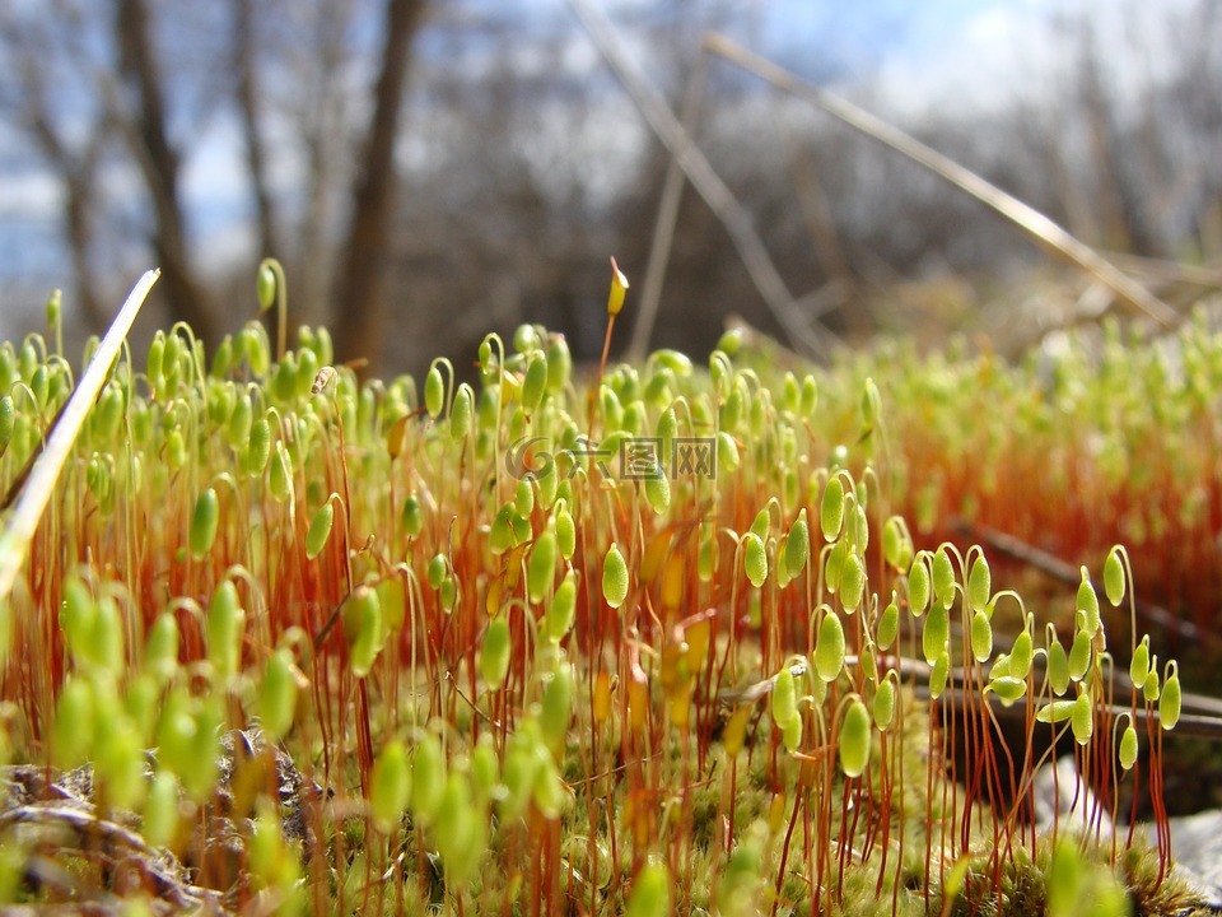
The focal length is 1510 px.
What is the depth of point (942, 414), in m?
0.128
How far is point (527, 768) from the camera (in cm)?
5.5
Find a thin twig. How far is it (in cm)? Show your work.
Position in the image: (957, 180)
Endpoints: (713, 35), (1175, 313)
Apparent size = sqrt((1175 - 713)^2 + (313 - 35)^2) = 539 px
True size ≈ 4.1 cm
Distance = focal length * true size / apparent size = 1510 * 4.1 / 539 = 11.5 cm
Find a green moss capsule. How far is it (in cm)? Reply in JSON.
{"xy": [225, 631], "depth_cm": 5.6}
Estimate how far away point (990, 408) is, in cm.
12.6
